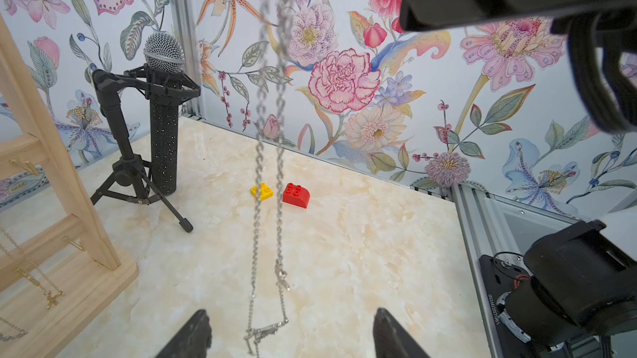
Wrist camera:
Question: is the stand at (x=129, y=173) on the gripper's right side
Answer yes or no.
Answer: No

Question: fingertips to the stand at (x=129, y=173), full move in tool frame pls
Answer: 23.0 cm to the left, 4.7 cm down, 24.7 cm forward

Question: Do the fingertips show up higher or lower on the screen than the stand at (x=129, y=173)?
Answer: Lower

